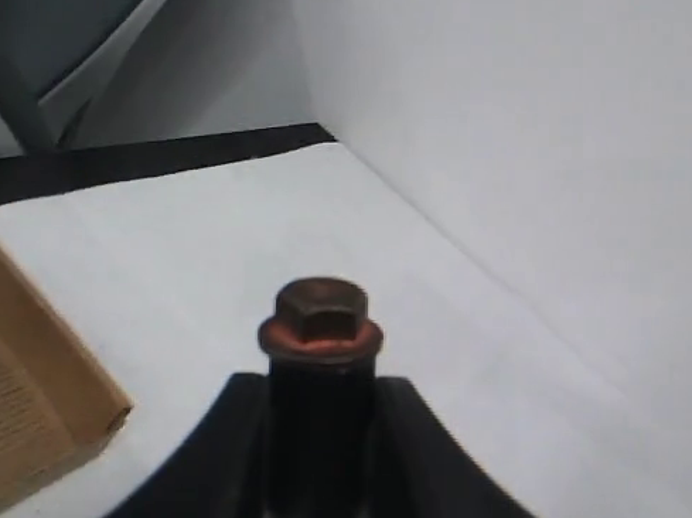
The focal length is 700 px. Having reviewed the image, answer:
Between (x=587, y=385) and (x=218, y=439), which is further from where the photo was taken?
(x=587, y=385)

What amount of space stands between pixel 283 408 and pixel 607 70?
600mm

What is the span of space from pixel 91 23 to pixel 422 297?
391 mm

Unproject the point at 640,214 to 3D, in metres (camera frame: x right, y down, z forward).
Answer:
(0.265, -0.041, 0.648)

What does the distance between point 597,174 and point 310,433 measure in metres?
0.608

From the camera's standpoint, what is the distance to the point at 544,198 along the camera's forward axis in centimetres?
69.3

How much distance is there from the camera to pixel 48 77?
636 mm

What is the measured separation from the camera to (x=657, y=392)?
0.689 metres

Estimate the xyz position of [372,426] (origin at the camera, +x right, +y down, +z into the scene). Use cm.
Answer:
(0.4, 2.6, 11.0)

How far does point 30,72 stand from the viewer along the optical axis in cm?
65.7

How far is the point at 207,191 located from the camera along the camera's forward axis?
601 millimetres

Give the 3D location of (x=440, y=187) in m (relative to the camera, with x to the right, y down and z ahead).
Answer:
(0.101, -0.077, 0.752)

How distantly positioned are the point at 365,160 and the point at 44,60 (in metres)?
0.348

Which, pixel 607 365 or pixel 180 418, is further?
pixel 607 365

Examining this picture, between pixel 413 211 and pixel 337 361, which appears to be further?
pixel 413 211

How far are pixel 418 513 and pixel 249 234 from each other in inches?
20.36

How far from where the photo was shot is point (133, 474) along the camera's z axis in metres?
0.366

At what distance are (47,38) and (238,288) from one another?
0.340 meters

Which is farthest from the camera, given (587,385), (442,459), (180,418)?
(587,385)

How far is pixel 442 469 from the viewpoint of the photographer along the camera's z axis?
0.088m

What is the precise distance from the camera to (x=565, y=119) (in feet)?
2.161

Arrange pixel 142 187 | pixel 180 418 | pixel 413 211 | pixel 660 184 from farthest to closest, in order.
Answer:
pixel 413 211 → pixel 660 184 → pixel 142 187 → pixel 180 418

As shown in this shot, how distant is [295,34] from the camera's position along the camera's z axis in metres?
0.800
